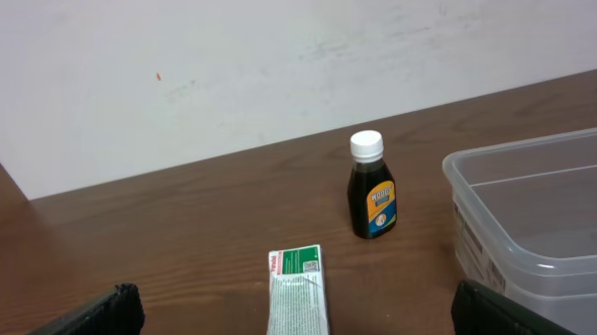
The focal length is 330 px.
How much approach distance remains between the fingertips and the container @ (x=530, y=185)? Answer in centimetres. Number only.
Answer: 18.0
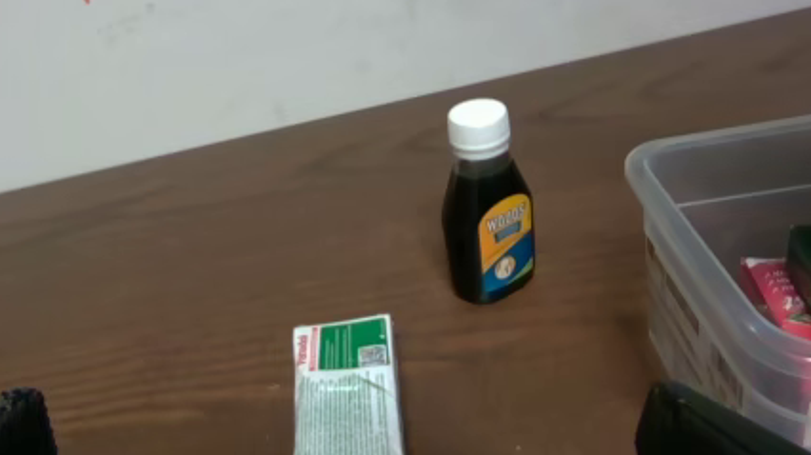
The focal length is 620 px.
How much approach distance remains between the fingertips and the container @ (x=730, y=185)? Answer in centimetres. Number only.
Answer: 17.8
